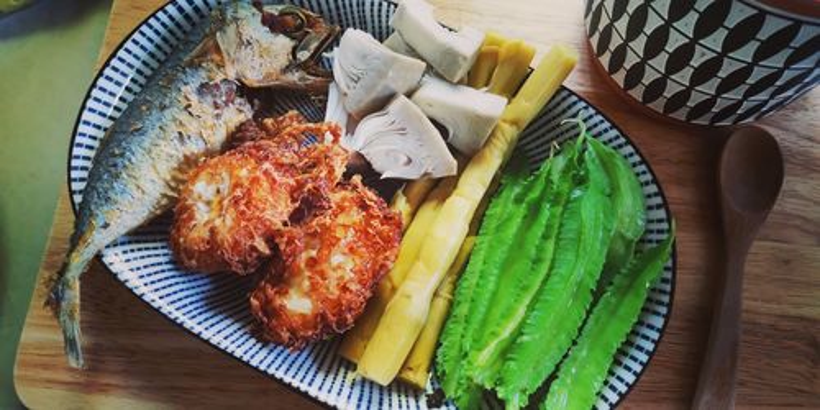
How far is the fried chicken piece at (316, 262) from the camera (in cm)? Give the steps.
Opposite edges: (372, 189), (275, 343)
Actual size ≈ 7.3 cm
Size in pixels = √((372 - 275)² + (343 - 189)²) = 182 px
Focal length ≈ 540 px
Distance = focal length · actual size / size in pixels = 540 · 7.3 / 182 = 21.7 cm
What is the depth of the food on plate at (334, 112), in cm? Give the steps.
Opposite edges: (331, 82), (344, 134)
Actual size ≈ 2.5 cm
Size in pixels = √((344 - 331)² + (134 - 82)²) = 54 px
Distance = focal length · actual size / size in pixels = 540 · 2.5 / 54 = 25.0 cm
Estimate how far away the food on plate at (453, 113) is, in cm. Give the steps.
Opposite edges: (419, 83), (494, 127)
Actual size ≈ 3.8 cm
Size in pixels = √((494 - 419)² + (127 - 83)²) = 87 px
Distance = focal length · actual size / size in pixels = 540 · 3.8 / 87 = 23.6 cm
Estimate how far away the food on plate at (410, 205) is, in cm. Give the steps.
Opposite edges: (436, 179), (403, 228)
Actual size ≈ 2.7 cm
Size in pixels = √((436 - 403)² + (228 - 179)²) = 59 px
Distance = focal length · actual size / size in pixels = 540 · 2.7 / 59 = 24.7 cm
